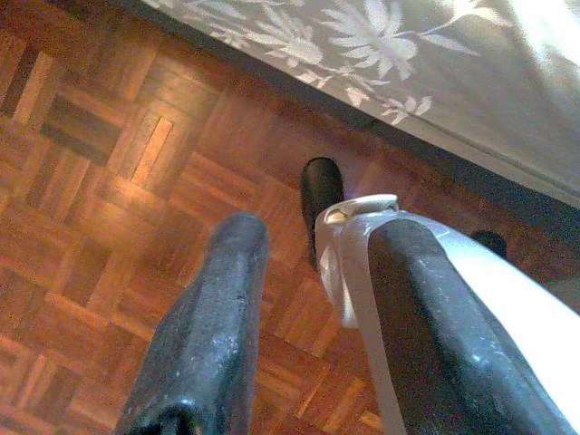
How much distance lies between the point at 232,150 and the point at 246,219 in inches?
22.26

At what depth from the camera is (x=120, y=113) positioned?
0.633 meters

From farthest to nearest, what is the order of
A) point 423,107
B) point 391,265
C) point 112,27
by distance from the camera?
point 112,27 → point 423,107 → point 391,265

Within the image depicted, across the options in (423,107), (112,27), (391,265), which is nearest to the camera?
(391,265)

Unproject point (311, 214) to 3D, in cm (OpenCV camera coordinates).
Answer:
(3.4, -0.5, 61.1)

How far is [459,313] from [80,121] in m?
0.723

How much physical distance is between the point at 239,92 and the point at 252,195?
0.585ft

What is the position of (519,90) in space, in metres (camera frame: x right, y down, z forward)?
(0.151, -0.084, 0.236)

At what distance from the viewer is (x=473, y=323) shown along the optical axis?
6.2 centimetres

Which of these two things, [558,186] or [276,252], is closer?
[558,186]

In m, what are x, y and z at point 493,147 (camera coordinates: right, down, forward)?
(0.184, -0.064, 0.325)

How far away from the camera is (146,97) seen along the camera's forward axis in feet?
2.068

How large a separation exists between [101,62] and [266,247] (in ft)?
2.215

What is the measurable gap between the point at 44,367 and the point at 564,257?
101.0 cm

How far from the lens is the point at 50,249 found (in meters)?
0.677

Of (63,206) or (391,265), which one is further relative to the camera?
(63,206)

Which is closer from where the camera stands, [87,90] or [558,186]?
[558,186]

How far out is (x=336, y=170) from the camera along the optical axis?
62.9 cm

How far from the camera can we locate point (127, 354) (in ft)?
2.285

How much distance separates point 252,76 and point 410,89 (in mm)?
380

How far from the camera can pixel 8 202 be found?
26.03 inches

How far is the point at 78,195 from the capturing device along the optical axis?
2.141ft

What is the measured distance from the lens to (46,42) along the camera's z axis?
61.9cm
